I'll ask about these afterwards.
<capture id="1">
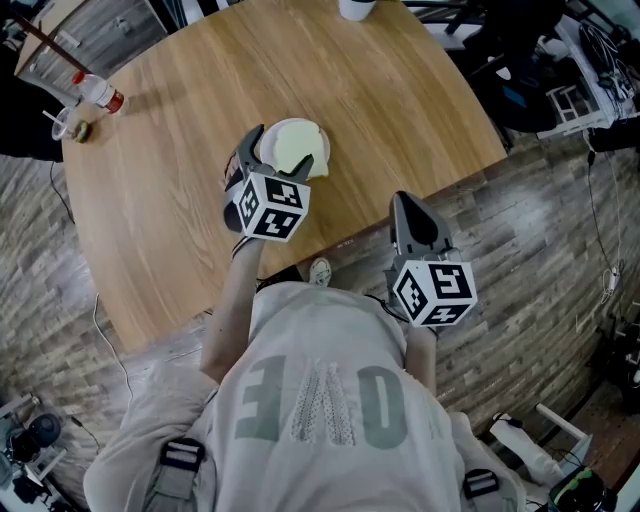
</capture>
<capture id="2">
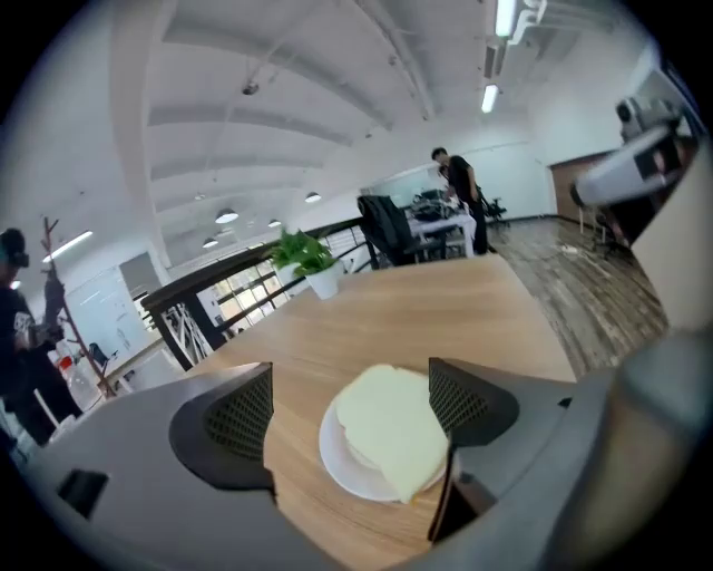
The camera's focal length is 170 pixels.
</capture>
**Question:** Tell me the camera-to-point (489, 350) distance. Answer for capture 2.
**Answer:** 19 cm

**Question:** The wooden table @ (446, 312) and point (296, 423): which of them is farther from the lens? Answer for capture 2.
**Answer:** the wooden table @ (446, 312)

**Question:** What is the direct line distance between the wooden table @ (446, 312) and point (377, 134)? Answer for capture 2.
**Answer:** 630 cm

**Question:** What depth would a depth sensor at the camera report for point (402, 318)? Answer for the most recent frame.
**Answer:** 34 cm

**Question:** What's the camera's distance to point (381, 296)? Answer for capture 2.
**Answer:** 47 cm

